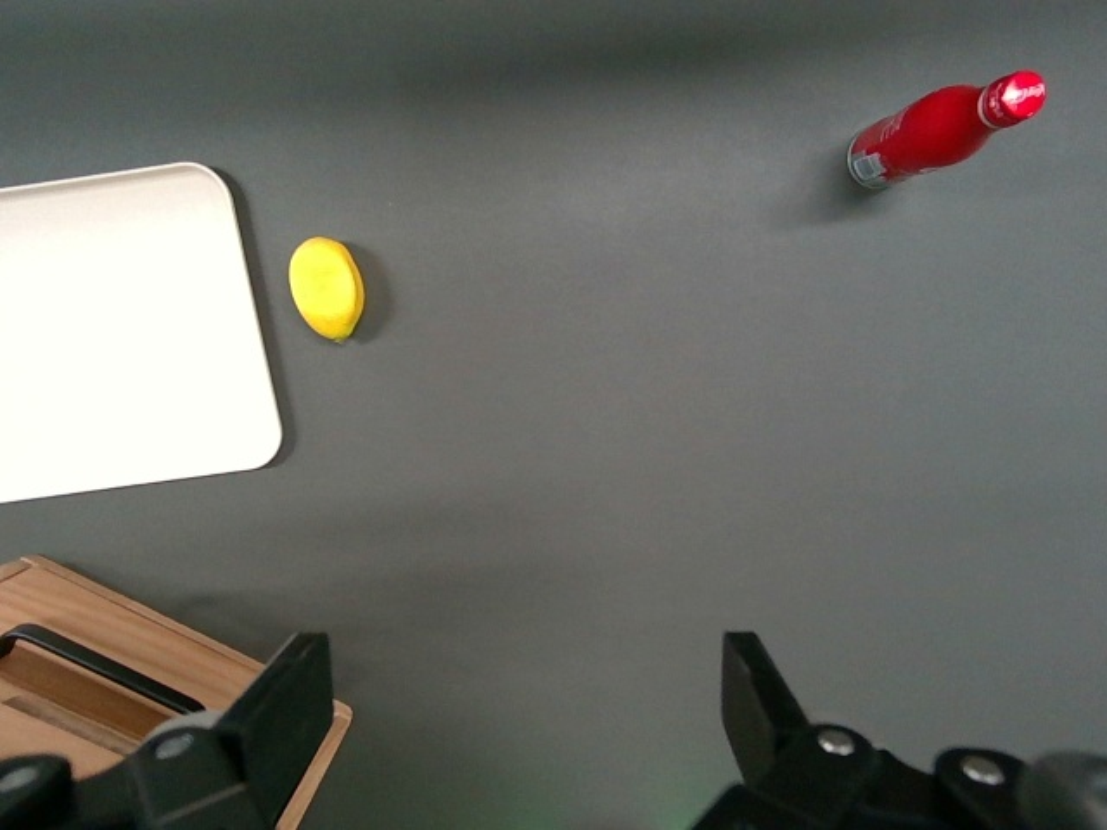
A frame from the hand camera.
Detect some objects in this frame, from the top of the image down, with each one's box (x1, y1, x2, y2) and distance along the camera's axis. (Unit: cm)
1. red bottle: [848, 71, 1046, 188]; 44.1 cm
2. white tray: [0, 163, 282, 501]; 59.3 cm
3. yellow lemon: [289, 237, 365, 342]; 54.4 cm
4. wooden box: [0, 557, 351, 830]; 49.3 cm

